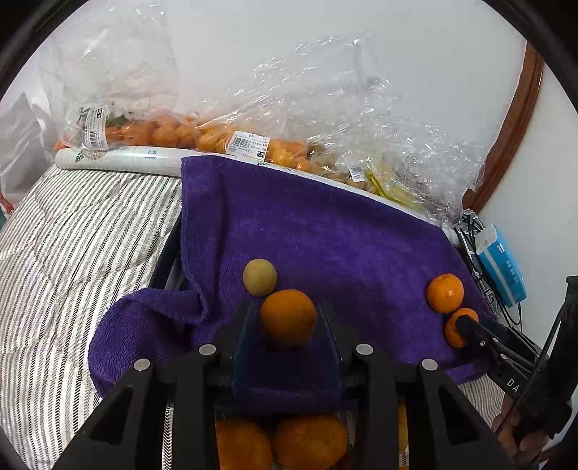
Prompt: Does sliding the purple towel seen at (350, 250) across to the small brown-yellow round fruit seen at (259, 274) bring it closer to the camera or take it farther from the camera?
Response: closer

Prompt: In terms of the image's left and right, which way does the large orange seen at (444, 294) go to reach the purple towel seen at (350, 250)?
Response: left

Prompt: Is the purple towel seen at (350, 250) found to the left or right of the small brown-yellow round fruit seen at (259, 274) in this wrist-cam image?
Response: right

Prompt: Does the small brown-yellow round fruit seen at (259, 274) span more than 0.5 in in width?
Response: yes

